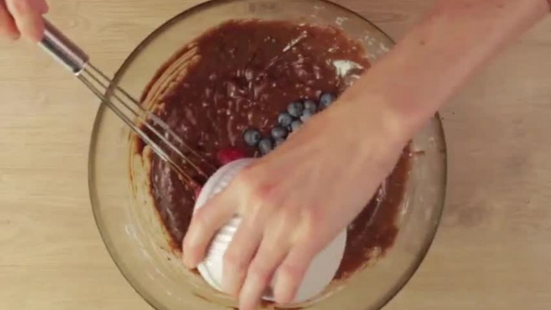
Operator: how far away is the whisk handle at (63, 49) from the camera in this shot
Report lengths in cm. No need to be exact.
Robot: 81 cm
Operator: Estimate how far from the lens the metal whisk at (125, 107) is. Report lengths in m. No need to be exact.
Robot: 0.90 m
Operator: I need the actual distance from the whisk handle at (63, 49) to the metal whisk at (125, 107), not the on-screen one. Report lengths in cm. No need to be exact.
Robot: 10 cm
